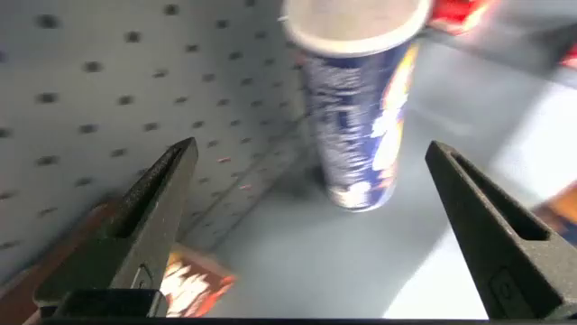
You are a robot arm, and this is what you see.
**Question:** What's the z-distance of the surface at <68, 23> from the camera?
A. 131 millimetres B. 86 millimetres
**Answer:** A

**Question:** What's the z-distance of the back can seen at <361, 99> from the camera?
A. 82 millimetres B. 166 millimetres
**Answer:** B

**Question:** What's the z-distance of the surface at <206, 168> from the camera?
A. 116 millimetres B. 517 millimetres C. 245 millimetres
**Answer:** C

**Question:** What's the z-distance of the surface at <454, 56> from the camera?
A. 380 millimetres B. 188 millimetres C. 768 millimetres D. 93 millimetres
**Answer:** A

**Question:** What's the z-distance of the surface at <235, 112> from the camera?
A. 234 millimetres B. 95 millimetres C. 149 millimetres
**Answer:** A

**Question:** What's the z-distance of the surface at <518, 311> from the camera?
A. 110 millimetres B. 72 millimetres C. 47 millimetres
**Answer:** B

**Question:** Where along the depth axis is the surface at <357, 203>, counting from the camera?
A. 161 millimetres B. 278 millimetres
**Answer:** B

**Question:** Can you estimate how far the back can seen at <361, 99> is from the surface at <68, 23>?
A. 78 millimetres B. 146 millimetres
**Answer:** B

